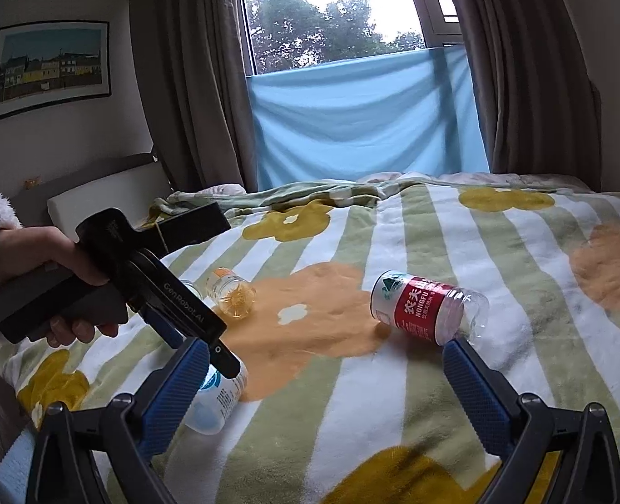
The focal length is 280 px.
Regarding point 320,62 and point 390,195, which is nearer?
point 390,195

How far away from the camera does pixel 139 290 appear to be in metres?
0.175

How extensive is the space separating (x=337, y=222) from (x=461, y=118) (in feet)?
2.707

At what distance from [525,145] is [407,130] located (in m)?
0.512

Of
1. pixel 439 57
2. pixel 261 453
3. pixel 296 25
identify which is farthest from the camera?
pixel 296 25

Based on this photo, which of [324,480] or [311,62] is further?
[311,62]

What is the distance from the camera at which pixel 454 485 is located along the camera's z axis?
0.394ft

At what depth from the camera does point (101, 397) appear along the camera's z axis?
25.0 centimetres

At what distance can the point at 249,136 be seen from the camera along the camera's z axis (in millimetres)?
1131

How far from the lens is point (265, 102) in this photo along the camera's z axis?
1143mm

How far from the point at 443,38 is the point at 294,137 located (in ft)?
2.764

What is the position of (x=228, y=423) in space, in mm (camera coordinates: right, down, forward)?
(-78, 158, 217)

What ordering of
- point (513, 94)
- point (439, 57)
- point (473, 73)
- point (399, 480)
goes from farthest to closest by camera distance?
point (439, 57) → point (473, 73) → point (513, 94) → point (399, 480)

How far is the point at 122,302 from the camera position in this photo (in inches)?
7.13

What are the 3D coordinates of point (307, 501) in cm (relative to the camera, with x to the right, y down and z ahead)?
(-0.4, 17.5, 13.9)

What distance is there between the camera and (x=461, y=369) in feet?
0.294

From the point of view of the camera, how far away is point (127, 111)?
3.488 ft

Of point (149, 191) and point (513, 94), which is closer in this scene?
point (513, 94)

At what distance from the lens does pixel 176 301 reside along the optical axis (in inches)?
6.68

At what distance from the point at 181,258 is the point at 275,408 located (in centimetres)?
52.0

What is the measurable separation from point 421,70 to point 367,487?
4.286 feet

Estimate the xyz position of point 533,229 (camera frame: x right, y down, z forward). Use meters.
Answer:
(0.394, -0.044, 0.376)

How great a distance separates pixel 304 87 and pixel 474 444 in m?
1.296
